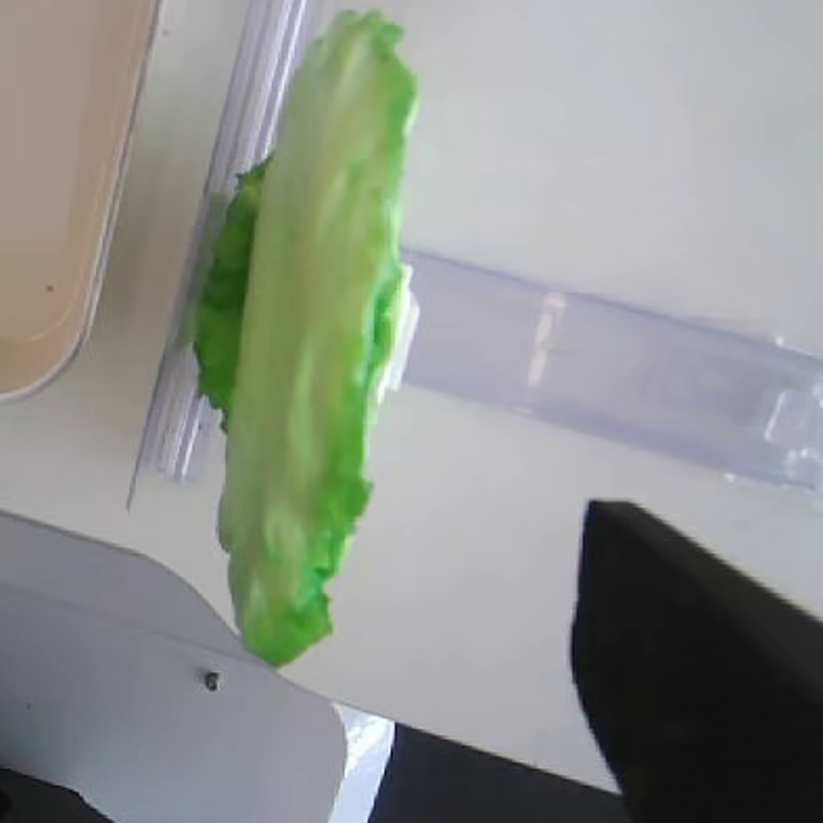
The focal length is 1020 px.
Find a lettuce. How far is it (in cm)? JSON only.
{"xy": [299, 297], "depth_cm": 16.1}
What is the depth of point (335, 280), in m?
0.148
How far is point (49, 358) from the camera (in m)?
0.255
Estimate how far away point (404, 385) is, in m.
0.265
